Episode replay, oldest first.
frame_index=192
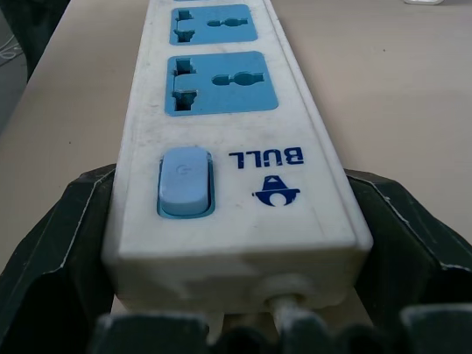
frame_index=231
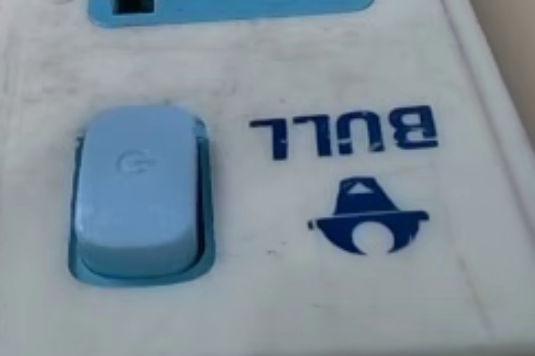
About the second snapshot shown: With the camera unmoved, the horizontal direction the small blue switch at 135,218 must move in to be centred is right.
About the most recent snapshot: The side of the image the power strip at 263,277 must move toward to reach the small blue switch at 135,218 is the left.
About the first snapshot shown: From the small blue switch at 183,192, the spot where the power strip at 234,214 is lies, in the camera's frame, 1cm right, 0cm down and 0cm back.
